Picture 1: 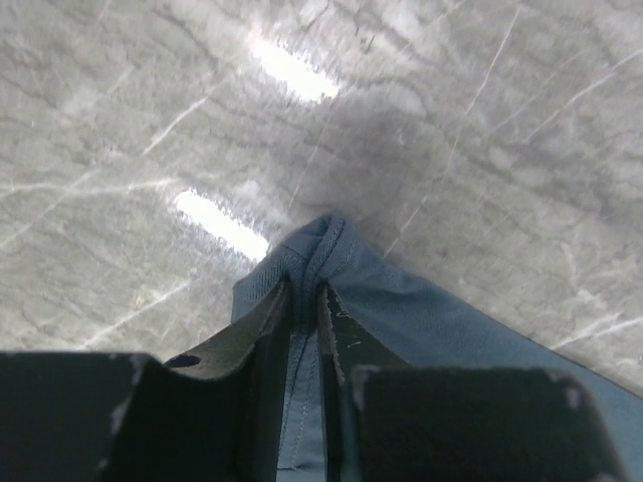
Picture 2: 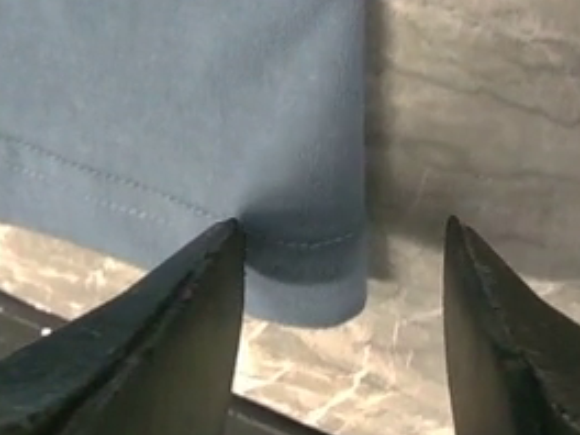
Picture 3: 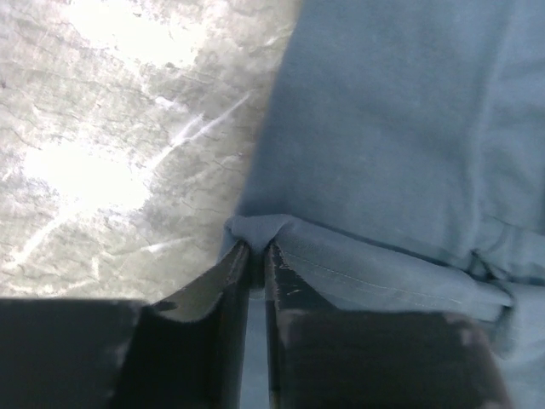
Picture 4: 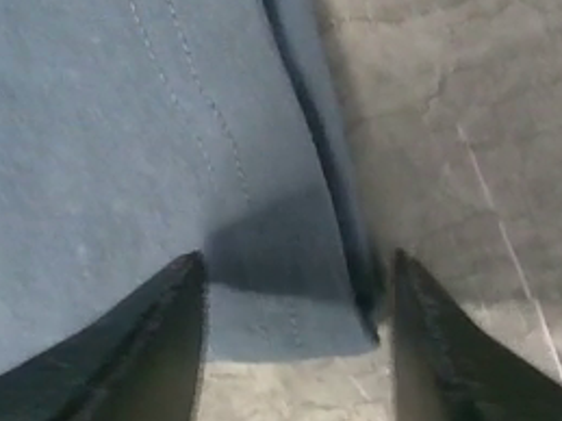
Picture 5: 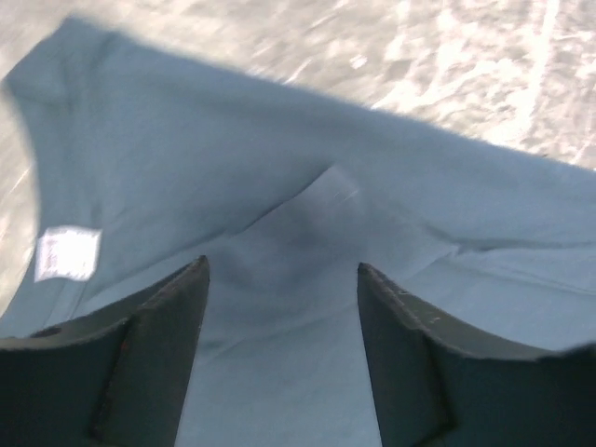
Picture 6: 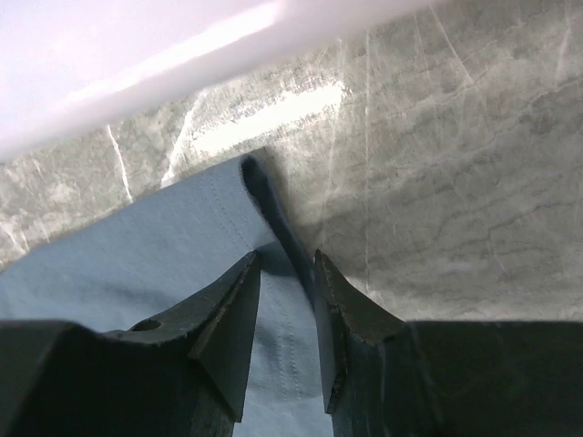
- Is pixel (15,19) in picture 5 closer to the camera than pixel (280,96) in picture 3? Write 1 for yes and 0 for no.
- 0
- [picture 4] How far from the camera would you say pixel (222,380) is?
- 0.175 m
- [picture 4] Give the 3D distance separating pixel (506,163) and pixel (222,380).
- 0.076 m
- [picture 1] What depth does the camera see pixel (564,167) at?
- 0.139 m
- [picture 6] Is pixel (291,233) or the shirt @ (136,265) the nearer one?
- Pixel (291,233)
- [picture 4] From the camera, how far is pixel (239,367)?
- 0.172 m
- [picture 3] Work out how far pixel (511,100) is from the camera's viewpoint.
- 0.159 m
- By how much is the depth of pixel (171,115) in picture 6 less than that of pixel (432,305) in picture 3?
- 0.031 m
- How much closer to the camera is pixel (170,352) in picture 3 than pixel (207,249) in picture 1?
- 0.102 m
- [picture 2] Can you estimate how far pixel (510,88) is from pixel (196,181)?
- 0.061 m
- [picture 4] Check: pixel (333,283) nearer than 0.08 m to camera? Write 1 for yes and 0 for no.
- 0
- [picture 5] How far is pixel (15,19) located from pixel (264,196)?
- 0.160 m
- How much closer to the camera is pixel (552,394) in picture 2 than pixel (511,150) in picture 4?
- 0.054 m
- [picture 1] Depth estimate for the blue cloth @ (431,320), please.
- 0.156 m
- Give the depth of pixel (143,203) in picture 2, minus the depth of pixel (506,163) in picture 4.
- 0.036 m
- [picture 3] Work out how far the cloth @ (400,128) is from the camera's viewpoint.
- 0.156 m
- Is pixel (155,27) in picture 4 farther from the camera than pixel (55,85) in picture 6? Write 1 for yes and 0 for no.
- 0
